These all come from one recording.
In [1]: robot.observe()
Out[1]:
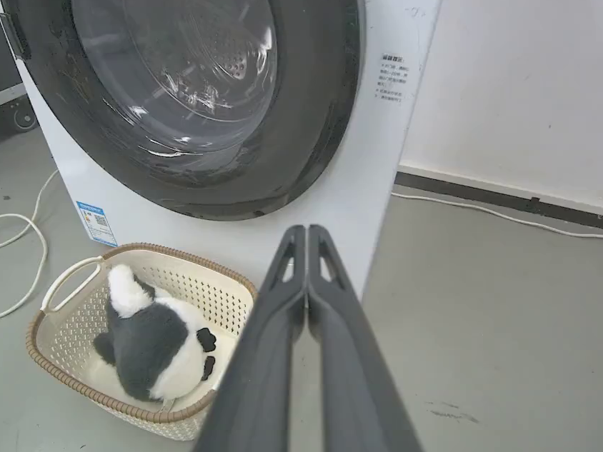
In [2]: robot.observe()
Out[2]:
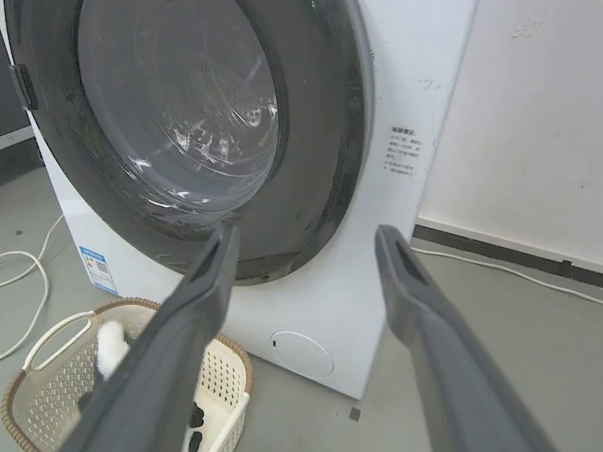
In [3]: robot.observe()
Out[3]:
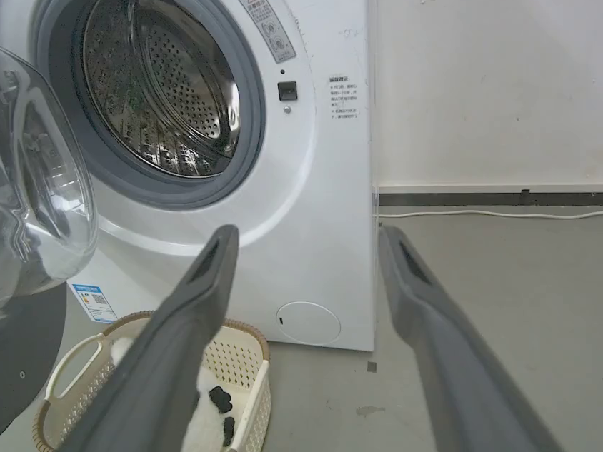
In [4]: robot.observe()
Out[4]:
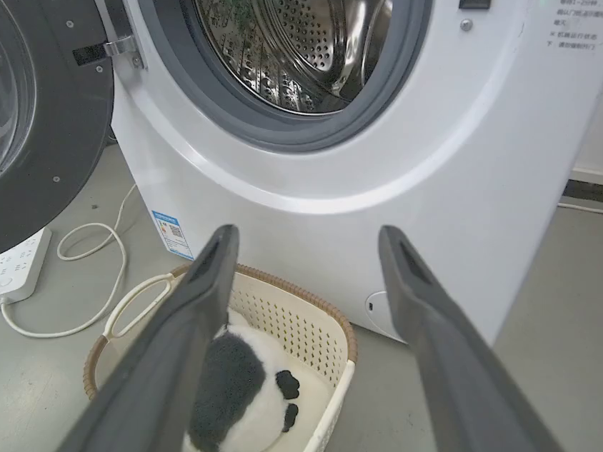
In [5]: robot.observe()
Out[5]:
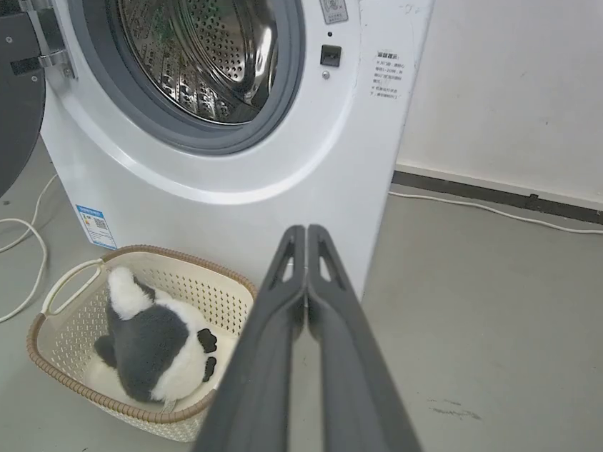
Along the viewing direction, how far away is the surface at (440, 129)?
92.4 cm
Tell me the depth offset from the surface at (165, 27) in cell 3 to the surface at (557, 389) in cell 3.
-10.3 cm
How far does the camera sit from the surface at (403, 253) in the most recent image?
85.6 cm
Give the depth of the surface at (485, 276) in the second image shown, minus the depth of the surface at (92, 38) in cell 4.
49.7 cm
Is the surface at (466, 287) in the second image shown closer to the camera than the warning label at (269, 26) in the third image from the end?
No
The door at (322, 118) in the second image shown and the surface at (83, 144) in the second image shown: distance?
37.4 cm
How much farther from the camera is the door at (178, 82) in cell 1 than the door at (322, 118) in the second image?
19.2 cm
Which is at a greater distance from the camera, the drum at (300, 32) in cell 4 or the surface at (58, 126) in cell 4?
The drum at (300, 32) in cell 4
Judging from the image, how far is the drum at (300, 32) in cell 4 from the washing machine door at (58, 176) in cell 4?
49.1 cm
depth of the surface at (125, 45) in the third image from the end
60.1 cm
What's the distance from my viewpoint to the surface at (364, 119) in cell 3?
39.4 cm
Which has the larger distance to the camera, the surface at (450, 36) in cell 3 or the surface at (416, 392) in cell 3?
The surface at (450, 36) in cell 3
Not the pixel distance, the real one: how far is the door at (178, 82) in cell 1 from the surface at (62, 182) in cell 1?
71.0 cm
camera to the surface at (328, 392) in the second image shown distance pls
63.5 cm
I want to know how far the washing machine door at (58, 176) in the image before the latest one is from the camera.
44.7 cm
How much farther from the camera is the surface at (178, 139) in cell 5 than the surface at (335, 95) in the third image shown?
15.4 cm
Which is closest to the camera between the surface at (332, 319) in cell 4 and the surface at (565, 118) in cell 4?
The surface at (565, 118) in cell 4
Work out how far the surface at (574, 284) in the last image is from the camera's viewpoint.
78.7 cm
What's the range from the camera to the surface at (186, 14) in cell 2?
37.3 cm
